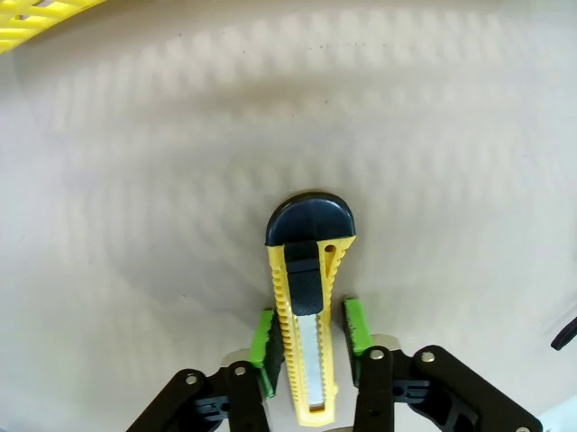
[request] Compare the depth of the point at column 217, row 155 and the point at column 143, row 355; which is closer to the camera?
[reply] The point at column 217, row 155
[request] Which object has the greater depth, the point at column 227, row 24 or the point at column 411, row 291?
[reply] The point at column 411, row 291
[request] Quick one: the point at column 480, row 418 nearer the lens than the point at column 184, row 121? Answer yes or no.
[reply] Yes
